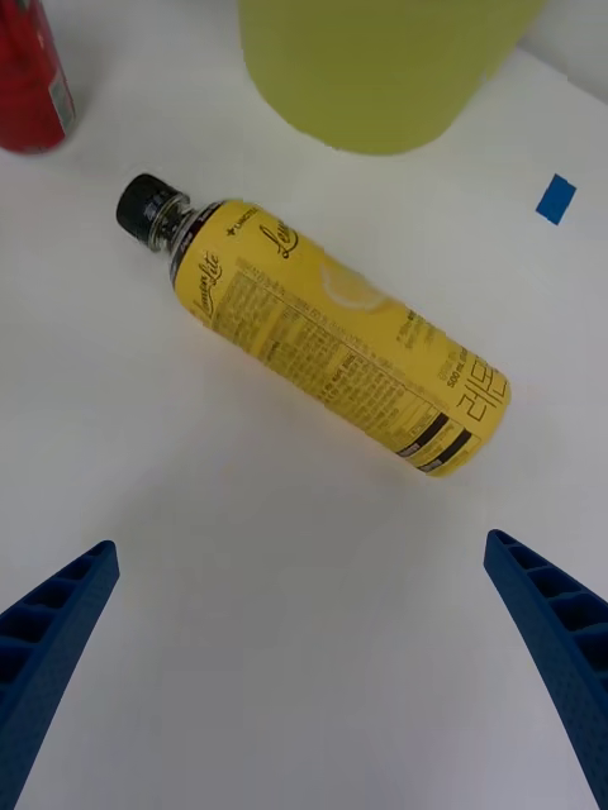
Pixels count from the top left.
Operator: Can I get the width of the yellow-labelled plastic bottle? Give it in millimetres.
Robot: 59 millimetres or so.
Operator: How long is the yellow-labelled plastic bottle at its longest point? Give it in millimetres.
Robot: Around 207 millimetres, longest side.
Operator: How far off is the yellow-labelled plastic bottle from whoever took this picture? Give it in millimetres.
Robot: It's 221 millimetres away.
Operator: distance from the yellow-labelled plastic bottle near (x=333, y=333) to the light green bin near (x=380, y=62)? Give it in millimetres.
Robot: About 145 millimetres.
